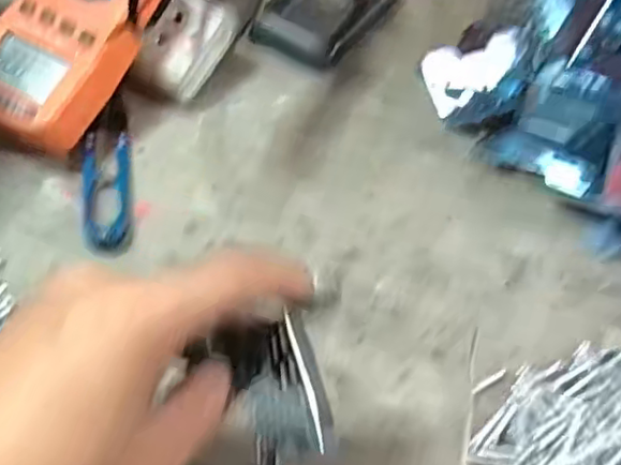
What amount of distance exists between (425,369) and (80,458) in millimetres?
190

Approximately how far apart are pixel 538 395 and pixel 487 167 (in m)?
0.15

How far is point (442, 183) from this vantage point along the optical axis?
0.40 metres

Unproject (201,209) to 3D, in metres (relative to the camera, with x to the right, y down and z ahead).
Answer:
(-0.058, -0.012, 0.371)

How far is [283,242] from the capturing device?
36.5cm

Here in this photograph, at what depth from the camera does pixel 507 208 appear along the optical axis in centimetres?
39.5

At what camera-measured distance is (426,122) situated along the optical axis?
430 mm

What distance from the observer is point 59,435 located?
0.18 m

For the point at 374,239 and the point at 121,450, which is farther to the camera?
the point at 374,239

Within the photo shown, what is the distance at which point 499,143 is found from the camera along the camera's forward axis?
0.42 metres

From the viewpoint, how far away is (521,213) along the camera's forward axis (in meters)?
0.39

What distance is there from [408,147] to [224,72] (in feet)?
0.41

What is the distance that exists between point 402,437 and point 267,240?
0.398ft

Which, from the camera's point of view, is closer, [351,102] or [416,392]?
[416,392]

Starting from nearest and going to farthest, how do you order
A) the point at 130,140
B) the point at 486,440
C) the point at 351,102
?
1. the point at 486,440
2. the point at 130,140
3. the point at 351,102

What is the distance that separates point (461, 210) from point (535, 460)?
14.3 cm

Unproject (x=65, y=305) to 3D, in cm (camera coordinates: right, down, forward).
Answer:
(-6.6, 2.0, 18.6)

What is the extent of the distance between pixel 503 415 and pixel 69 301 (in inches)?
8.15

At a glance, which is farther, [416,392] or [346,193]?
[346,193]

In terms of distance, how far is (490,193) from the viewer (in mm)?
402

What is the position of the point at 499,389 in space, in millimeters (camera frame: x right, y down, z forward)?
(88, 73, 323)

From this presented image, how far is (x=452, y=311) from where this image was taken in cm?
35.1

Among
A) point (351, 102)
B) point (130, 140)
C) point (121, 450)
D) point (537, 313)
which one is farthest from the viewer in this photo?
point (351, 102)
